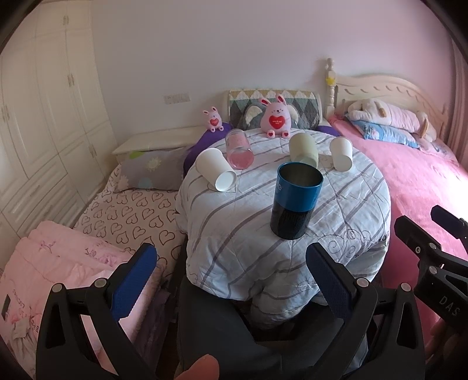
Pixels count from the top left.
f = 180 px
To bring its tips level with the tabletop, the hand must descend 13.2 cm.
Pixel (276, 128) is 2.2 cm above the tabletop.
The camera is 24.0 cm above the tabletop.
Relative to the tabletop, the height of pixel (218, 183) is 2.7 cm.
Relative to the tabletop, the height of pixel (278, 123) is 4.3 cm.
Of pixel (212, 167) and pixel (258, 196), pixel (258, 196) is lower.
